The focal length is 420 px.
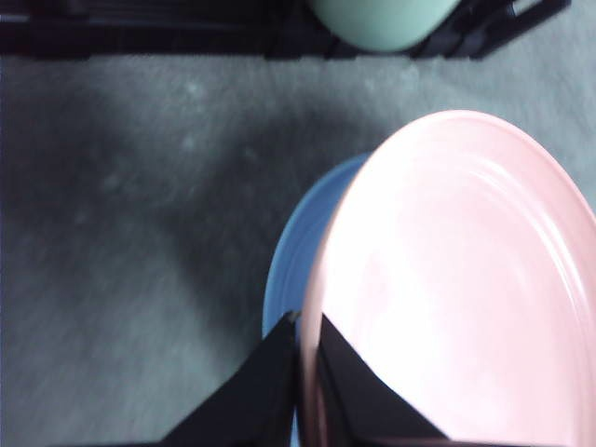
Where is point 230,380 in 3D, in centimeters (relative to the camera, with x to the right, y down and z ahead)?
(-1.5, 3.2, 8.6)

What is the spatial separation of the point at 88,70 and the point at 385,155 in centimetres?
15.4

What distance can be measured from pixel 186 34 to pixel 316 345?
18.7cm

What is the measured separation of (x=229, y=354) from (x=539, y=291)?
154mm

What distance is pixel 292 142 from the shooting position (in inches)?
10.26

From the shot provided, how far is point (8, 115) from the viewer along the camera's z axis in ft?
0.614

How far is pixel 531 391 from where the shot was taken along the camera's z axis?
18.1 cm

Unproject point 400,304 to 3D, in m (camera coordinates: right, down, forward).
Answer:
(0.033, 0.028, 0.147)

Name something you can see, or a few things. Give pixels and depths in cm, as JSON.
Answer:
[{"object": "blue plate", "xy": [279, 278], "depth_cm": 21.3}]

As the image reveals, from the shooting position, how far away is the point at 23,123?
18.9 cm

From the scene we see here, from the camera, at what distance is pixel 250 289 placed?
0.228 m

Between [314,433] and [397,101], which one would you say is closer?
[314,433]

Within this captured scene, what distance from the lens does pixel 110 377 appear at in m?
0.187

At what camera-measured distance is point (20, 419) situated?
0.168 m

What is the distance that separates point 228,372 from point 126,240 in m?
0.082

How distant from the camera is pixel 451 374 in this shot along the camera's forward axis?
0.506 ft

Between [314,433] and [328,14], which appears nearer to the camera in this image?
[314,433]

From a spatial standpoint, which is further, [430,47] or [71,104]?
[430,47]
